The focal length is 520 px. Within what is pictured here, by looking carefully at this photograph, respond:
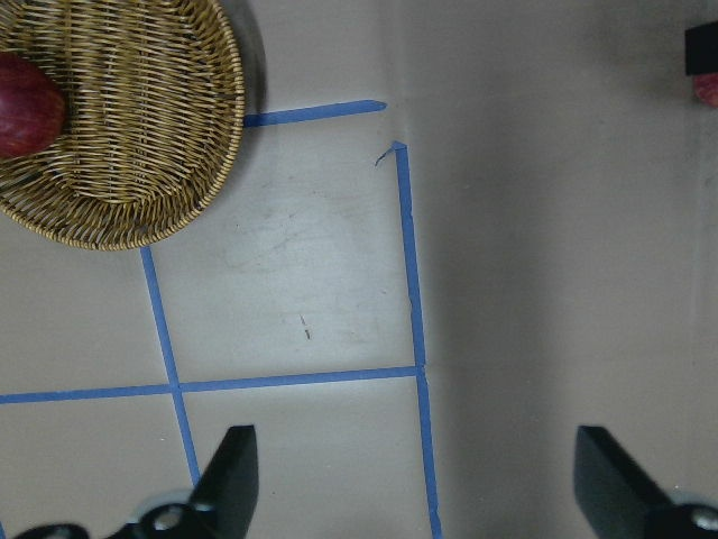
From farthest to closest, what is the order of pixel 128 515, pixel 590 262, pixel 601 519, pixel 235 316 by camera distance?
pixel 128 515 → pixel 235 316 → pixel 590 262 → pixel 601 519

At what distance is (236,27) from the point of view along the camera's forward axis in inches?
16.25

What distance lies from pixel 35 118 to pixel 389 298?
0.310 m

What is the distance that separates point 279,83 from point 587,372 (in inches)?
14.31

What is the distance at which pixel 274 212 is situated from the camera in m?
0.448

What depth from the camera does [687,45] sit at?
307 millimetres

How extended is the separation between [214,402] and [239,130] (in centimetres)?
25.9

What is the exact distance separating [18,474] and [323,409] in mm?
331

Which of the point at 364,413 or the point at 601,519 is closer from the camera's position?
the point at 601,519

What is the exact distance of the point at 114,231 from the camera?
0.434 metres

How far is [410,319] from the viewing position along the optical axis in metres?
0.464

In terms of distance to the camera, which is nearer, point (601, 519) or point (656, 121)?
point (601, 519)

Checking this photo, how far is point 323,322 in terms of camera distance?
1.543ft

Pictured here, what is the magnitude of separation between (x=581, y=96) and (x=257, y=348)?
13.72 inches

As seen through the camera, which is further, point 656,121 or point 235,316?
point 235,316

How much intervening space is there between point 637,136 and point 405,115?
18.5cm

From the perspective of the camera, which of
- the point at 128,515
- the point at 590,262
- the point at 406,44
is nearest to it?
the point at 406,44

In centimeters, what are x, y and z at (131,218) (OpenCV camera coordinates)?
(-19.5, -4.5, 44.1)

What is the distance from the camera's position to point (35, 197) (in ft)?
1.426

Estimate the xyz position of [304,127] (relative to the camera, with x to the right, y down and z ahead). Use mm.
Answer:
(-47, -119, 429)

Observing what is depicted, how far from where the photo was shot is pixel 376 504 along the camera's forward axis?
51.5 cm

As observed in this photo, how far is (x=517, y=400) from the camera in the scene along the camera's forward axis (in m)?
0.477

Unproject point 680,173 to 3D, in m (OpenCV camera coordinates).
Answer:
(0.256, -0.079, 0.418)
